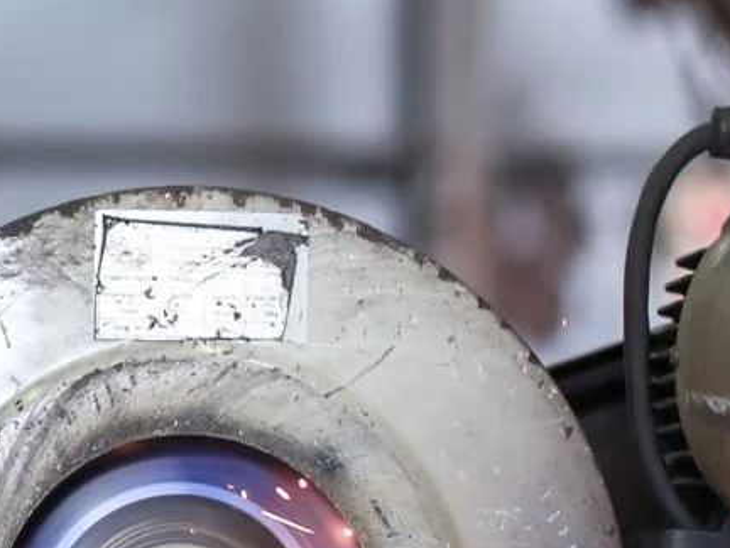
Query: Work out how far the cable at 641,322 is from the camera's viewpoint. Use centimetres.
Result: 179.5 cm
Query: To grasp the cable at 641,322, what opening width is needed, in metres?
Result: 0.015 m
